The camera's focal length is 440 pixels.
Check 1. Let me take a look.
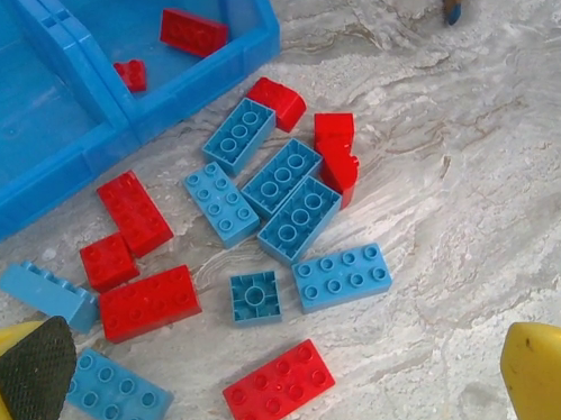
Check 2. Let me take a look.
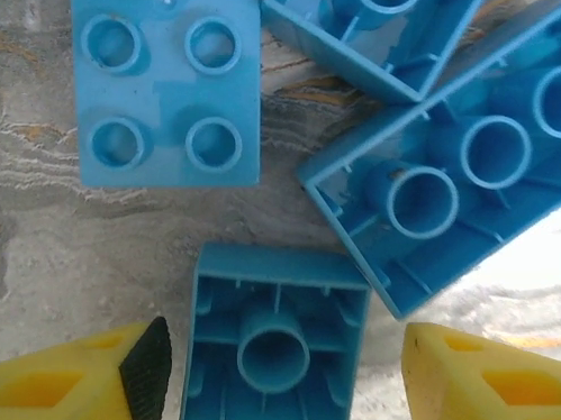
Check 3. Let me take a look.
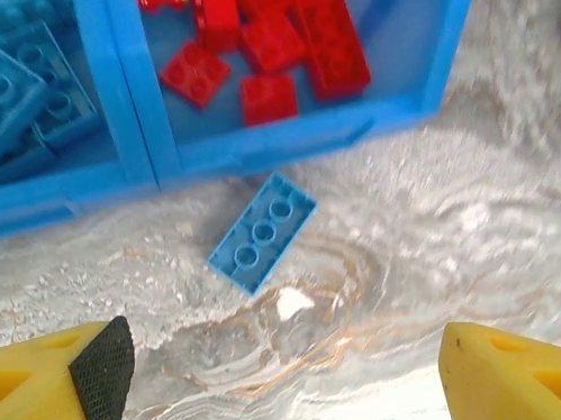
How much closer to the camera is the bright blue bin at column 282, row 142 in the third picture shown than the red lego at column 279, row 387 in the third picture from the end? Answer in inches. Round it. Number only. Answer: 2
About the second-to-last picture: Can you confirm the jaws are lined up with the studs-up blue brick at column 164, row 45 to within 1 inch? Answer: nope
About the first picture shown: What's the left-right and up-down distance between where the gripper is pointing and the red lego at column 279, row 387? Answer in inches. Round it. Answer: left by 0, down by 6
